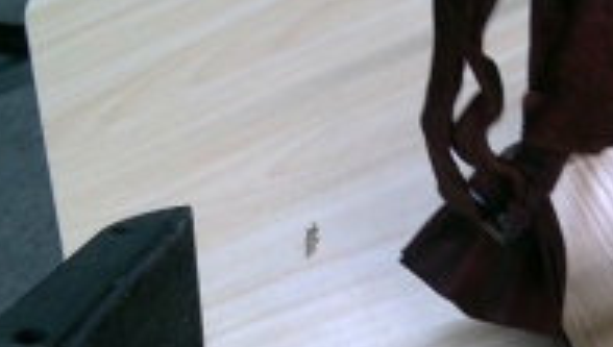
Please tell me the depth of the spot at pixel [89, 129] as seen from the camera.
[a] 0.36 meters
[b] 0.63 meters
[a]
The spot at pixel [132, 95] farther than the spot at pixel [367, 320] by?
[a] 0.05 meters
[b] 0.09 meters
[b]
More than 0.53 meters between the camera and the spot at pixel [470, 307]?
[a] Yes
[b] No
[b]
